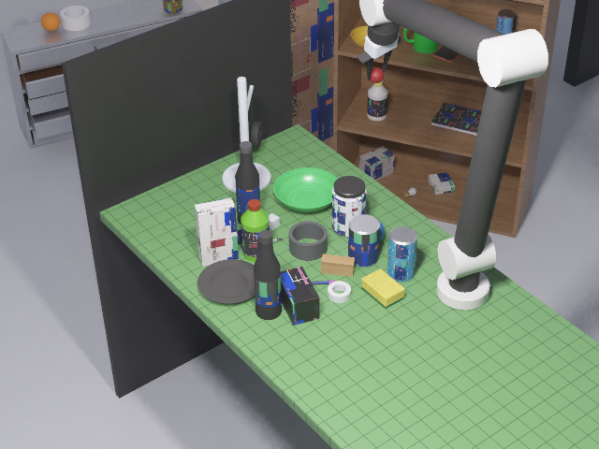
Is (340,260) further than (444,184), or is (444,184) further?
(444,184)

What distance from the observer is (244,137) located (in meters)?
2.955

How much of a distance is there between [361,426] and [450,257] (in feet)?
1.473

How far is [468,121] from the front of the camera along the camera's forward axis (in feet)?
13.055

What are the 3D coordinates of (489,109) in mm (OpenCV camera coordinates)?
(376, -226, 2277)

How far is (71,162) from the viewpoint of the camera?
4.373m

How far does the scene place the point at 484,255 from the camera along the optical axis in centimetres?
259.3

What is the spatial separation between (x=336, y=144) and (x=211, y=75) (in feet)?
3.555

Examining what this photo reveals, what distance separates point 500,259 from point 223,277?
4.745 ft

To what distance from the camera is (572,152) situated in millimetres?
4389

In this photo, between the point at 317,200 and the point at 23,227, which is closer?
the point at 317,200

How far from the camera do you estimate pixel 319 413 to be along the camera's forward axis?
2423mm

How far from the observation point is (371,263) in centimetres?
277.3

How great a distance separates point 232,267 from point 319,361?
1.201ft

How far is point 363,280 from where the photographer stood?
2698 mm

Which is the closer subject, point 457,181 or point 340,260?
point 340,260

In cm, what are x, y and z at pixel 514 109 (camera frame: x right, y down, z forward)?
(42.2, -22.5, 226.9)
